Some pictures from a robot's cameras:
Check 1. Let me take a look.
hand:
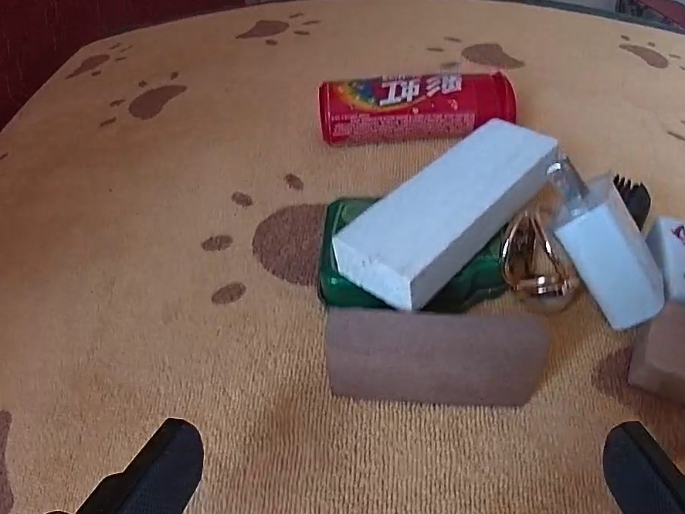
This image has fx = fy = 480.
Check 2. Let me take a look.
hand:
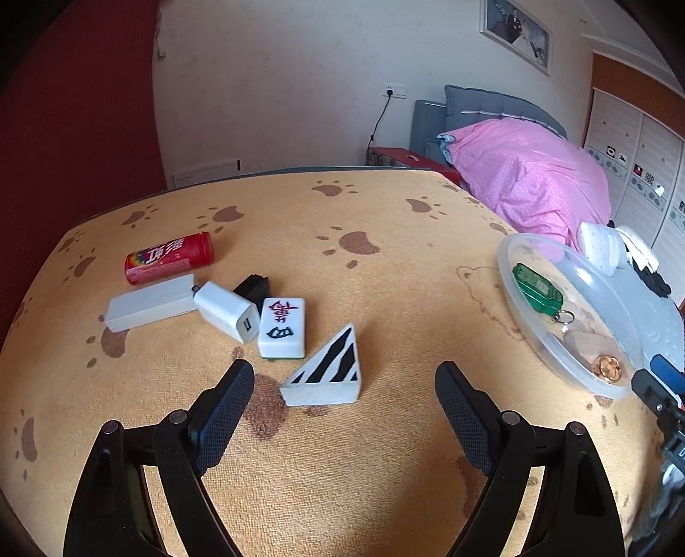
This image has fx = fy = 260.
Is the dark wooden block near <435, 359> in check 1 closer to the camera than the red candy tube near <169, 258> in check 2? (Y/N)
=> Y
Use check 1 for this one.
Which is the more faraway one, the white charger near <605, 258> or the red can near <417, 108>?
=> red can
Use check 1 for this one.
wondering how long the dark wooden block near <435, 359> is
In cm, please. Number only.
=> 6.0
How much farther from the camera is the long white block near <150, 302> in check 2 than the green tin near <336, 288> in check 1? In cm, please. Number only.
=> 2.2
